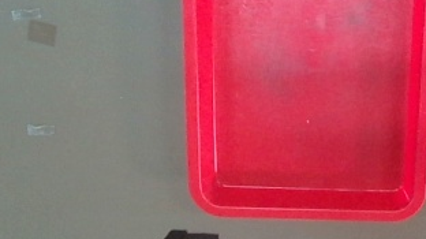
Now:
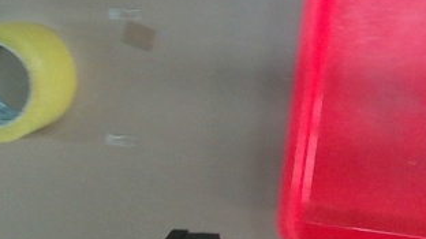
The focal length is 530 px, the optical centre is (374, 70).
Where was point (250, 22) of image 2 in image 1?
[141, 9]
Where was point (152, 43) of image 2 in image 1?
[54, 38]
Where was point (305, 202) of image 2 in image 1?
[215, 168]
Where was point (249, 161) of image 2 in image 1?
[159, 137]
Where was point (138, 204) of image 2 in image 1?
[65, 186]
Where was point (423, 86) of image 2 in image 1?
[308, 50]
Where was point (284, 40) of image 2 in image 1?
[174, 22]
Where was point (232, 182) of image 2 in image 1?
[148, 157]
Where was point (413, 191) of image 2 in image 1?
[312, 148]
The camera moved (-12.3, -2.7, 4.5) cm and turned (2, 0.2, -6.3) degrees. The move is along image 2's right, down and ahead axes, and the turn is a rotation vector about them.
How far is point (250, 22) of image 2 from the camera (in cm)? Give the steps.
Match in image 1: (141, 9)
Lens distortion: small
With the camera's turn undone = (141, 9) rotated by (-2, -0.2, 6.3) degrees = (147, 2)
Parallax in x = 147 - 250 = -103 px
Pixels from centre = 147 - 374 = -227 px
Depth = (focal length * move right - pixels from centre * move ahead) / parallax = (530 * (-12.3) - (-227) * 4.5) / (-103) = (-6519 - (-1021.5)) / (-103) = -5497.5 / (-103) = 53.4 cm
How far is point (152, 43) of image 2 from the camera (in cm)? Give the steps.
Match in image 1: (54, 38)
Lens distortion: small
With the camera's turn undone = (54, 38) rotated by (-2, -0.2, 6.3) degrees = (57, 21)
Parallax in x = 57 - 152 = -95 px
Pixels from centre = 57 - 374 = -317 px
Depth = (focal length * move right - pixels from centre * move ahead) / parallax = (530 * (-12.3) - (-317) * 4.5) / (-95) = (-6519 - (-1426.5)) / (-95) = -5092.5 / (-95) = 53.6 cm
